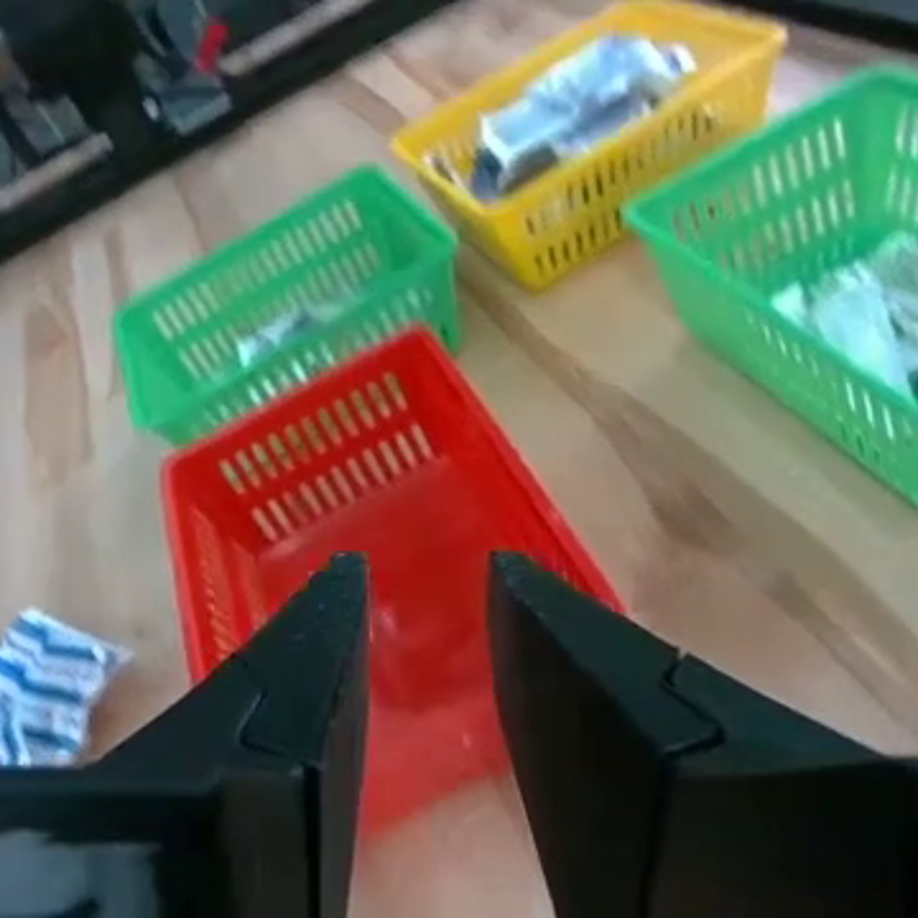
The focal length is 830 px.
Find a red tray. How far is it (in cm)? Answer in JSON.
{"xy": [373, 467], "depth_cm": 33.1}
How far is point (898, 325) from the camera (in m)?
0.271
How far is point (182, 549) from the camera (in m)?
0.276
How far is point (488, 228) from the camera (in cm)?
36.2
